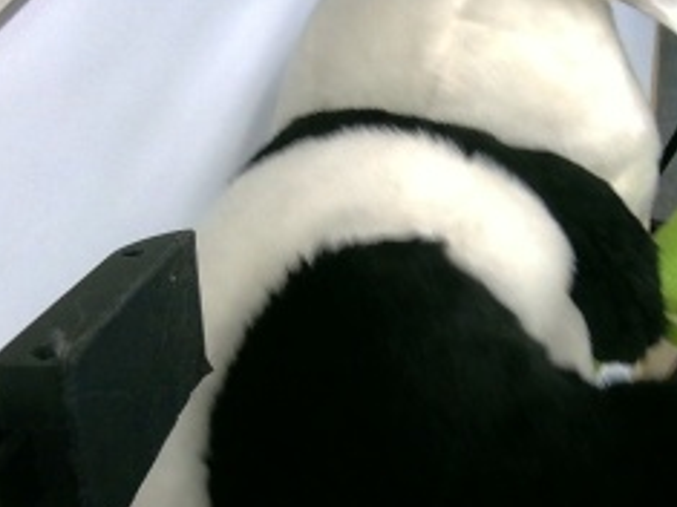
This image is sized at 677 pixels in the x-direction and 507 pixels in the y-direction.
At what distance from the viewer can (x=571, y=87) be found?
0.16m

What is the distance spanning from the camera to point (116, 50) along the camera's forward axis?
0.29 metres

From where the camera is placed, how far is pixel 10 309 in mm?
238

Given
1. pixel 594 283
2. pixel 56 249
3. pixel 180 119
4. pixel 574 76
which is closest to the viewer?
pixel 594 283

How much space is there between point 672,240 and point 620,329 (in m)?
0.04

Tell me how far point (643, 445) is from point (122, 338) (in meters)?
0.07

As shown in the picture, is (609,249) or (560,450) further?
(609,249)

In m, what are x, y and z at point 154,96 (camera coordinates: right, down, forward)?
(-0.081, -0.070, 0.280)

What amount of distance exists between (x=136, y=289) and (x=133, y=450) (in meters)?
0.02

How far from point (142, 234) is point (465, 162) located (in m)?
0.16

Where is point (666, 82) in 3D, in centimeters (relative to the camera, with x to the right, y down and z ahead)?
(68.4, -35.7, 122.9)

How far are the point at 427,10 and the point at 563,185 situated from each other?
64 mm

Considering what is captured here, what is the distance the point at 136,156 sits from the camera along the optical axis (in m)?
0.27

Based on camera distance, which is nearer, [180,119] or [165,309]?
[165,309]

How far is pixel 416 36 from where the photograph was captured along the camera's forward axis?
0.17 m

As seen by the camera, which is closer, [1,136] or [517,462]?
[517,462]

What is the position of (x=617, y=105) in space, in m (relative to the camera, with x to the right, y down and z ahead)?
(0.077, -0.041, 0.165)

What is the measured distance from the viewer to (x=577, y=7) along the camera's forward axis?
0.17 meters

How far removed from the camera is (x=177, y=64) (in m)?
0.29

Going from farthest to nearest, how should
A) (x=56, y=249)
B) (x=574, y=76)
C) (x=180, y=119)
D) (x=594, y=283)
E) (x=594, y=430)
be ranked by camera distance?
(x=180, y=119) → (x=56, y=249) → (x=574, y=76) → (x=594, y=283) → (x=594, y=430)

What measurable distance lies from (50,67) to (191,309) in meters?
0.23

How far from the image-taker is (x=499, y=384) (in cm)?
10.8

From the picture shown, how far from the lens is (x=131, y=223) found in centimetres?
25.6
